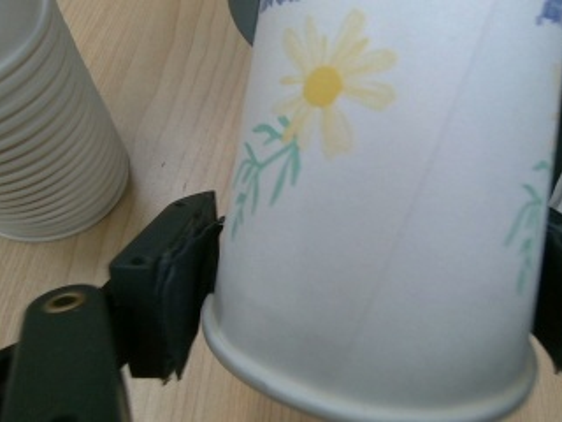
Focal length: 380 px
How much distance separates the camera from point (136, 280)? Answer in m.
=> 0.066 m.
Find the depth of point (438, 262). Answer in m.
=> 0.052 m.
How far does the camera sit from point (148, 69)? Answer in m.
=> 0.233 m.
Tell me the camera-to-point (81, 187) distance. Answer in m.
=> 0.168 m.
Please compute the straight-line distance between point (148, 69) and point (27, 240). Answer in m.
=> 0.115 m.
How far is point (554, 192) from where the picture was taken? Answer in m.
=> 0.239 m.
